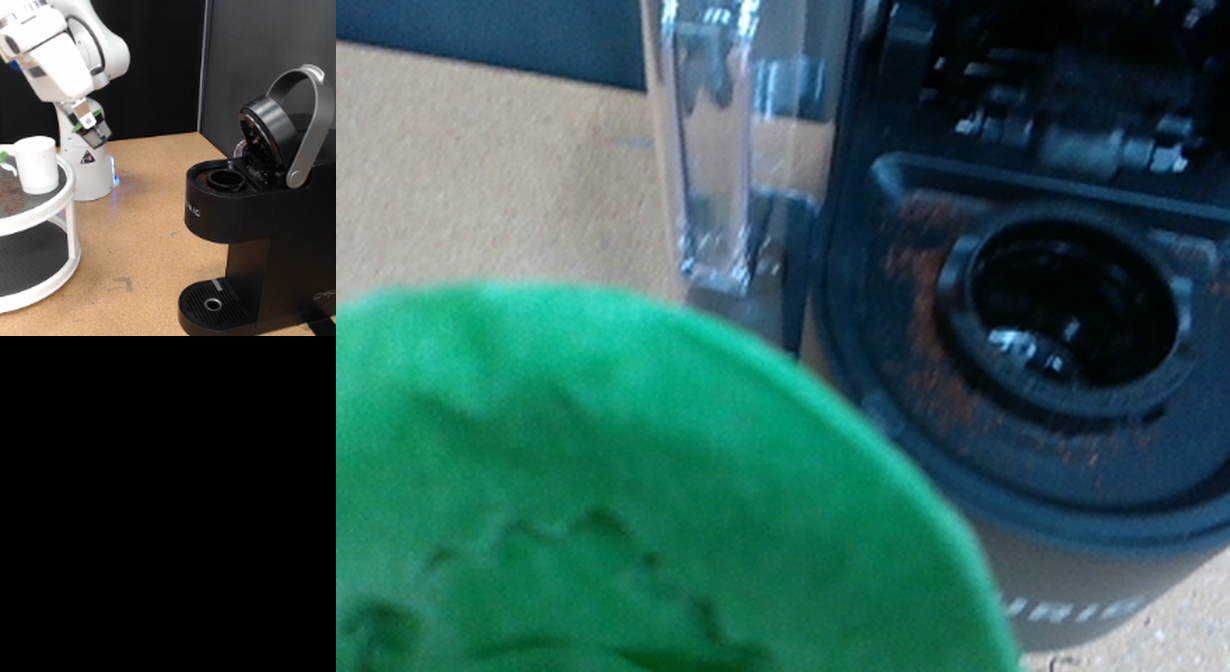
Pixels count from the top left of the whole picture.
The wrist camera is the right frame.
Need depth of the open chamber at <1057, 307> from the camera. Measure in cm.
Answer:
23.8 cm
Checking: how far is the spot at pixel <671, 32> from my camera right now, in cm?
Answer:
25.5 cm
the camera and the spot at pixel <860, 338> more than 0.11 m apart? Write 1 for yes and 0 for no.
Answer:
1
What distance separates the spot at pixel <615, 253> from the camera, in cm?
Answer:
53.4 cm
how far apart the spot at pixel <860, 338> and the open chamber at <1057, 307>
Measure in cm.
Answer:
7.4 cm
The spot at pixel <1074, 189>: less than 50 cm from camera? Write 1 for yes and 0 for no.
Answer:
1
